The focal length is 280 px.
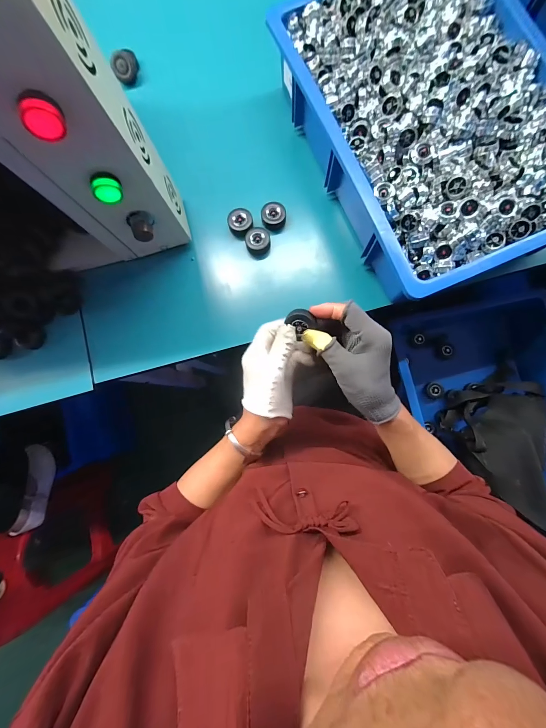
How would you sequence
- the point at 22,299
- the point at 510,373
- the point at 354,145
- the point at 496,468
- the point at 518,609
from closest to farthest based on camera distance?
the point at 518,609
the point at 354,145
the point at 22,299
the point at 496,468
the point at 510,373

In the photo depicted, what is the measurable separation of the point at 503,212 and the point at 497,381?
41.0 cm

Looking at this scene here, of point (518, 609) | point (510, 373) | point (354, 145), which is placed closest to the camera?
point (518, 609)

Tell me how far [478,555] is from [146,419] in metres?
1.19

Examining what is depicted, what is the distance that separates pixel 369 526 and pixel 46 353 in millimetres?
482

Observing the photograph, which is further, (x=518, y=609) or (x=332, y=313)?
(x=332, y=313)

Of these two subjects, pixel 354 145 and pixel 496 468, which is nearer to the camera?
pixel 354 145

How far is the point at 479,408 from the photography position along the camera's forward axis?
0.57 meters

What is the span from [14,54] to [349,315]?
0.32 meters

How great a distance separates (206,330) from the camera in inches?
24.72

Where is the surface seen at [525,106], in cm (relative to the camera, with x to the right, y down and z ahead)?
(30.5, -31.1, 34.2)

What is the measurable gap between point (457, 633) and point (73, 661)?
237mm

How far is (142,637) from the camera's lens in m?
0.20

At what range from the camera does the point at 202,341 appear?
621 millimetres

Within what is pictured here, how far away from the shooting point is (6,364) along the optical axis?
0.42 meters

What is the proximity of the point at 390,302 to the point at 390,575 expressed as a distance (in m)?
0.34

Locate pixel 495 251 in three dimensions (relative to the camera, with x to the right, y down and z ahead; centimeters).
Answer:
(26.6, -13.5, 34.0)

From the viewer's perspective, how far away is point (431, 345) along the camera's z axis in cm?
63.7

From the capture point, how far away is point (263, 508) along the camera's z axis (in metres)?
0.28

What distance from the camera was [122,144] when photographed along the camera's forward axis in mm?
265

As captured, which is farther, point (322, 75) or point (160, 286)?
point (160, 286)

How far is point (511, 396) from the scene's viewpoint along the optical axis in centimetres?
56.4

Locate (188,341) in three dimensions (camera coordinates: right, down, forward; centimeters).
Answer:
(-17.7, -4.7, 59.9)
